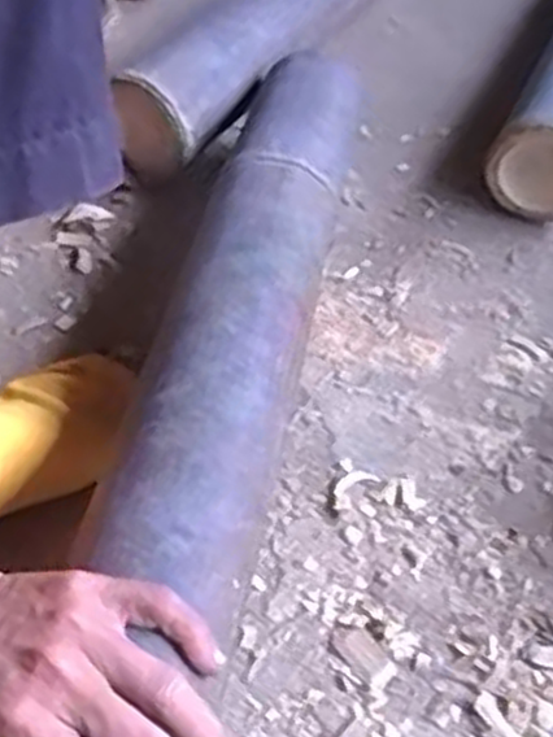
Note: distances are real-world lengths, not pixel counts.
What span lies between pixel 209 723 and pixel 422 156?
20.19 inches

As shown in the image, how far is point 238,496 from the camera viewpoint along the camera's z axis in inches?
17.82

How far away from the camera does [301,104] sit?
0.679 meters

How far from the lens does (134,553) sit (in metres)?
0.416

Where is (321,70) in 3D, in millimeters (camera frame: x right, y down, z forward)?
(31, -210, 709)

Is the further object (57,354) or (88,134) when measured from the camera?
(57,354)

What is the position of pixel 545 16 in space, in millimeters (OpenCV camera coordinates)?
(241, -316, 909)

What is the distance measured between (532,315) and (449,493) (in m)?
0.151

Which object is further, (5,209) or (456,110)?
(456,110)

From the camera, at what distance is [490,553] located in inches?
21.58

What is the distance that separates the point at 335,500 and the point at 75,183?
229 mm

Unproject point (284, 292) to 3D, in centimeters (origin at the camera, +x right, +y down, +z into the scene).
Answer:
(0.4, -4.2, 54.9)

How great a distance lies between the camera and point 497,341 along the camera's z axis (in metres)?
0.649

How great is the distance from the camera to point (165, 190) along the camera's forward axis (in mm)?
728

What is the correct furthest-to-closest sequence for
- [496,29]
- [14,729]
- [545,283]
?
[496,29] → [545,283] → [14,729]

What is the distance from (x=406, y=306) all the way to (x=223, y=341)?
19.9 centimetres

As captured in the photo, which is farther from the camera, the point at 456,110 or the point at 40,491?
the point at 456,110

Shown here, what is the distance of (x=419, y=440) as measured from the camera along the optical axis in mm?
597

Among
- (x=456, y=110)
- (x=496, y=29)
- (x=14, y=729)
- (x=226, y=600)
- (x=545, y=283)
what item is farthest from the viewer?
(x=496, y=29)

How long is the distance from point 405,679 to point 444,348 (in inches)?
8.83

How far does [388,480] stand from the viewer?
1.884 feet

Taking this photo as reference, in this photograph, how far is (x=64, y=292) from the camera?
66.7 cm

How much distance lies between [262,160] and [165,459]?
0.246m
